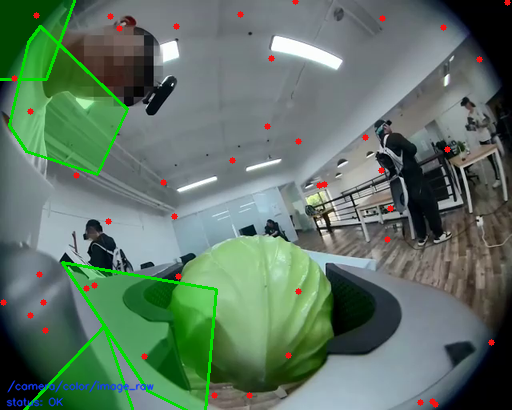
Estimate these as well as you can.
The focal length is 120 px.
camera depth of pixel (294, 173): 501 centimeters
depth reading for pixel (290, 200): 556 centimeters
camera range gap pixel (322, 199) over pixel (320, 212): 222 centimeters
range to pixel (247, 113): 259 centimeters
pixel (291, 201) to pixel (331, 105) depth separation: 326 centimeters
